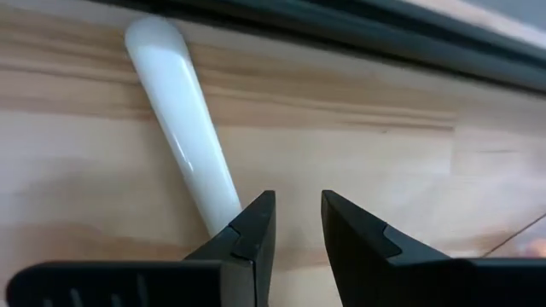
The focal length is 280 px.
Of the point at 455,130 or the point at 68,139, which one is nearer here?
the point at 68,139

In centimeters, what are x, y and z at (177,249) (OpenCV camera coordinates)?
(-3.5, 3.3, 9.7)

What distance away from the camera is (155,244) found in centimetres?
9.5

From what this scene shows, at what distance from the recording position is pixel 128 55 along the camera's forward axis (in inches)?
3.50

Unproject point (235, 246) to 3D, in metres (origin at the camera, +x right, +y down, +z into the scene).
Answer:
(-0.009, 0.021, 0.063)

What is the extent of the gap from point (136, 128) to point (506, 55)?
16.9 centimetres

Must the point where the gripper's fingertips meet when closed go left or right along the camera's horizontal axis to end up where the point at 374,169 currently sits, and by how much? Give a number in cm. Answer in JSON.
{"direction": "right", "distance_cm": 3.6}

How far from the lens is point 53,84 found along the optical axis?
0.08 metres

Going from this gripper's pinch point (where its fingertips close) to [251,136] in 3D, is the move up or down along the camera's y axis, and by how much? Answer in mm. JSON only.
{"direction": "up", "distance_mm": 26}

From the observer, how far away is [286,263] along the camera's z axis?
0.372 feet

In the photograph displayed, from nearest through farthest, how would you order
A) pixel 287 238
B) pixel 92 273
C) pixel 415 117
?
pixel 92 273
pixel 287 238
pixel 415 117

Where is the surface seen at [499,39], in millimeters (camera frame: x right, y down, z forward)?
(107, -55, 129)

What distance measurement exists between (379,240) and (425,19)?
9.8cm

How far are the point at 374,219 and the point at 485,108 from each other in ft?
0.42

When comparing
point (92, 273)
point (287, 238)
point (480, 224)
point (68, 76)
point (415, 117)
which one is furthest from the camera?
point (480, 224)

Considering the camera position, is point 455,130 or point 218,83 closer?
point 218,83

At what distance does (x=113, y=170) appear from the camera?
8.9 centimetres

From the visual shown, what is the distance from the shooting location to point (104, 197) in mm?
88

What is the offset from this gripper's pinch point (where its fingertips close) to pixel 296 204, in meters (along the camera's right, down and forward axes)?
(-0.001, 0.001, 0.005)

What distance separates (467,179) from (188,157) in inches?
5.92

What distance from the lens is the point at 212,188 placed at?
0.318 feet

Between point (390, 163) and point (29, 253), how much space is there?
0.14 metres

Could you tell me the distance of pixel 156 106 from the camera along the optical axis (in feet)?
0.29

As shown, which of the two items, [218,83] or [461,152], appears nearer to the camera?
[218,83]

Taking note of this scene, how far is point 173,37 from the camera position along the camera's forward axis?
8.9cm

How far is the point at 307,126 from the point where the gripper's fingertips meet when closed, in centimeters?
3.2
